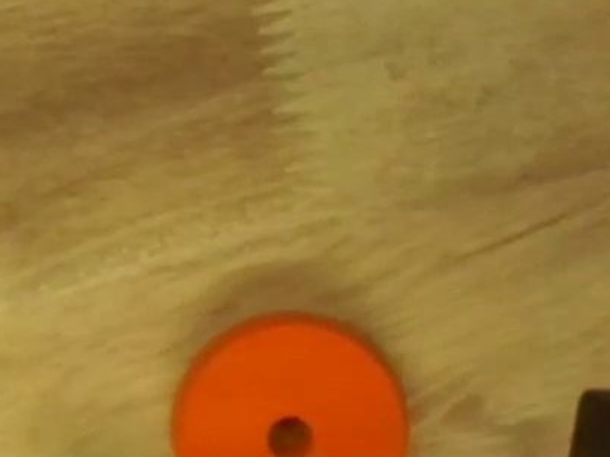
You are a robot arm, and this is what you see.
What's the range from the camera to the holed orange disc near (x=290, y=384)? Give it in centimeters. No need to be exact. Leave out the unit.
18
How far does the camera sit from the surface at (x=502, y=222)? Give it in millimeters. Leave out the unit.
186
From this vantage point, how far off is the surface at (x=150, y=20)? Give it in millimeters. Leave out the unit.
177
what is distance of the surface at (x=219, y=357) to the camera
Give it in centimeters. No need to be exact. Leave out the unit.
17
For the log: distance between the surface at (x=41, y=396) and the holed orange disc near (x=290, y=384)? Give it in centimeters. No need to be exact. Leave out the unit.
4
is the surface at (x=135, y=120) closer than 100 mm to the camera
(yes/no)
No
